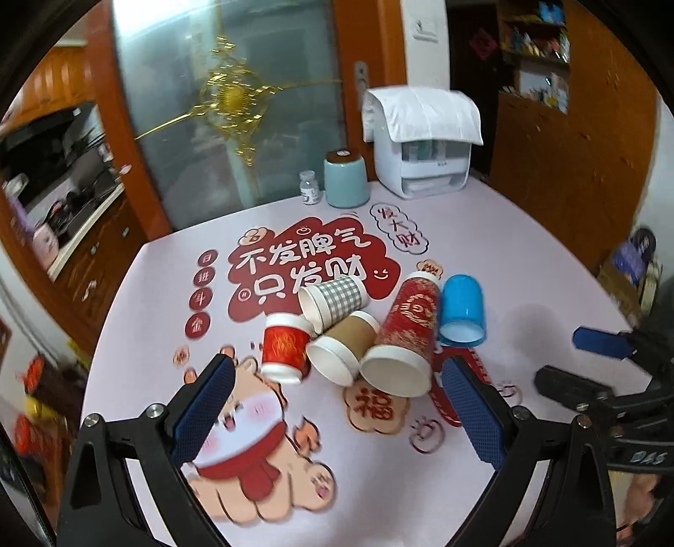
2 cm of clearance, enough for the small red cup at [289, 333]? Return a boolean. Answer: False
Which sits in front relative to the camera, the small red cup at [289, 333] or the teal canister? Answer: The small red cup
